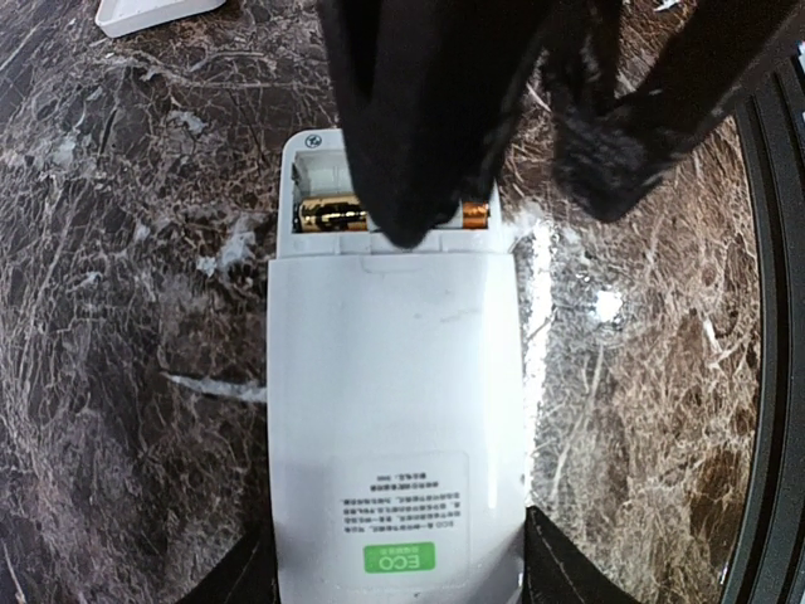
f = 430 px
The battery at <340, 213>: how far in front of the fingers, along the direction the hand points?
A: 0.06 meters
B: 0.03 meters
C: 0.12 meters
Answer: B
am i left of the battery at <340, 213>
A: No
B: Yes
Answer: A
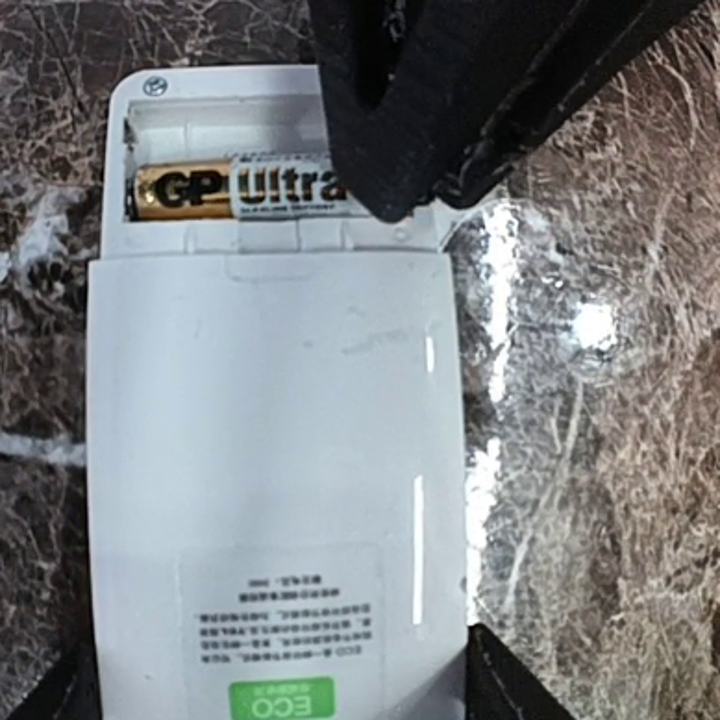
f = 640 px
The battery at <247, 186>: how far in front of the fingers, along the direction the hand points?
A: 0.03 meters
B: 0.02 meters
C: 0.06 meters
D: 0.01 meters
Answer: A
